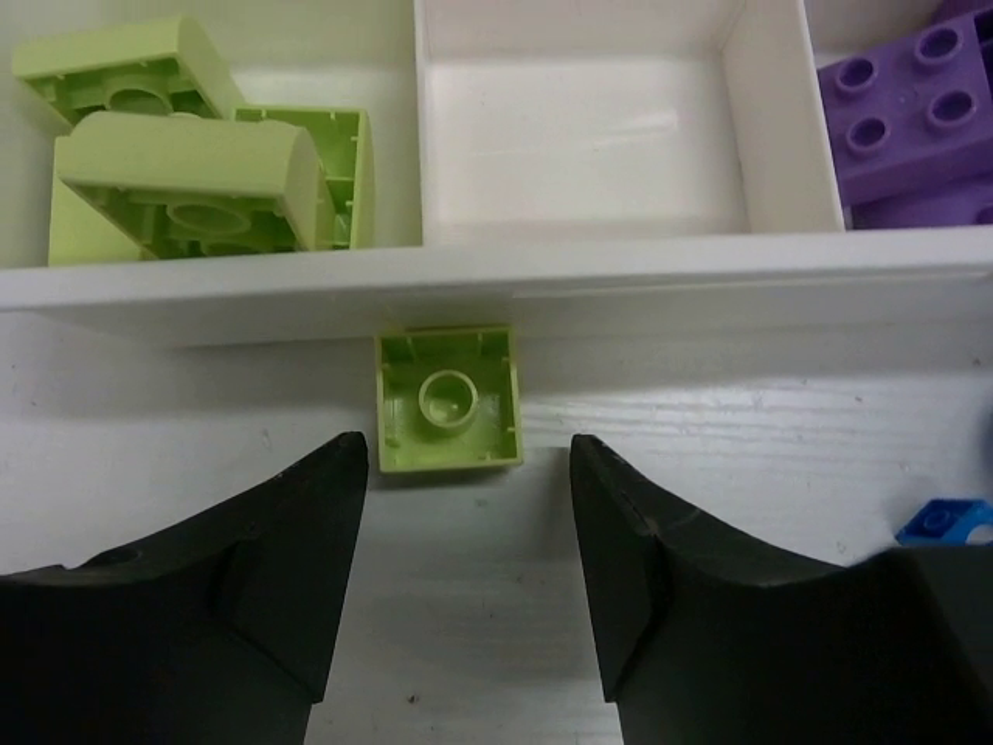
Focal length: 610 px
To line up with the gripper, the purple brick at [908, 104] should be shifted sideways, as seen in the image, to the left.
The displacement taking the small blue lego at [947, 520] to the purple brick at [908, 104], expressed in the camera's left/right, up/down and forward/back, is 1.4 centimetres to the left, 9.8 centimetres up and 0.7 centimetres back.
